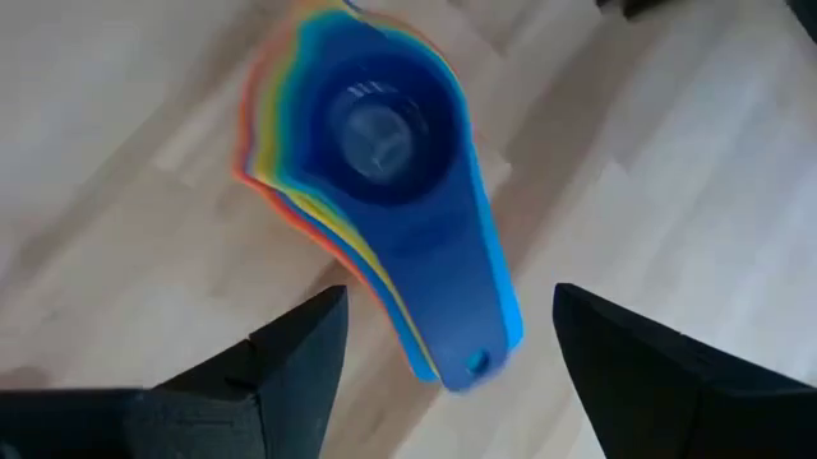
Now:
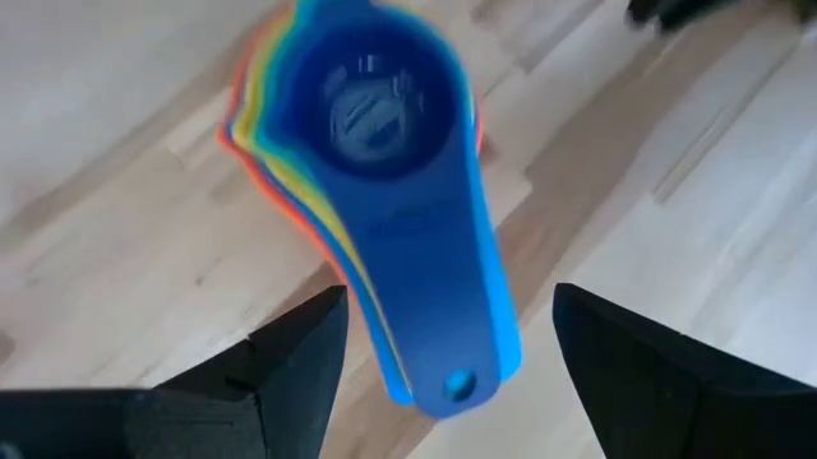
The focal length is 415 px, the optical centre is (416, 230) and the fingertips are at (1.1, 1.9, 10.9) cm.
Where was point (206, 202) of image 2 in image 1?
[209, 216]
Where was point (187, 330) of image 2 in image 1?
[207, 340]
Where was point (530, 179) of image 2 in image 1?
[509, 160]
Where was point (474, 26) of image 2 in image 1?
[442, 10]
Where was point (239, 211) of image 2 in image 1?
[243, 222]
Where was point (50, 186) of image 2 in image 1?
[42, 221]
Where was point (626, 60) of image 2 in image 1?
[585, 36]
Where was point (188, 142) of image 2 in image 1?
[181, 156]
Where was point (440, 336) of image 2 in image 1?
[458, 326]
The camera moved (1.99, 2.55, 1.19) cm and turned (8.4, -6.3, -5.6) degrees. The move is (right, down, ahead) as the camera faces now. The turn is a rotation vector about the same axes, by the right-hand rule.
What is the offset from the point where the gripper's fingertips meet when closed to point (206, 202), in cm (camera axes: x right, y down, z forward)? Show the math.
Same point in image 1: (209, 216)
Lens distortion: small
Without the rotation = (209, 216) rotated by (-8.4, 6.3, 5.6) degrees = (262, 259)
Parallax in y = 259 - 202 = 57 px
Pixels from centre = 259 - 230 = 29 px
Depth = (focal length · move down - pixels from centre · move ahead) / parallax = (415 · 2.55 - 29 · 1.19) / 57 = (1058.25 - 34.51) / 57 = 1023.74 / 57 = 18.0 cm
Right of the camera ≈ -9.2 cm
Down from the camera ≈ -1.3 cm
Offset = (right, down, depth) - fingertips = (-9.2, -1.3, 18.0) - (1.1, 1.9, 10.9) = (-10.3, -3.2, 7.1) cm
Would the fingertips close on that exact spot? no
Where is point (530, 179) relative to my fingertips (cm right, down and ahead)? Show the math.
Same point in image 1: (509, 160)
Lens distortion: small
Without the rotation = (509, 160) rotated by (-8.4, 6.3, 5.6) degrees = (560, 232)
Parallax in y = 232 - 179 = 53 px
Pixels from centre = 232 - 230 = 2 px
Depth = (focal length · move down - pixels from centre · move ahead) / parallax = (415 · 2.55 - 2 · 1.19) / 53 = (1058.25 - 2.38) / 53 = 1055.87 / 53 = 19.9 cm
Right of the camera = (x - centre x) · depth / focal length = (530 - 416) · 19.9 / 415 = 5.5 cm
Down from the camera = (y - centre y) · depth / focal length = (179 - 230) · 19.9 / 415 = -2.4 cm
Offset = (right, down, depth) - fingertips = (5.5, -2.4, 19.9) - (1.1, 1.9, 10.9) = (4.4, -4.3, 9.0) cm
Would the fingertips close on that exact spot? no
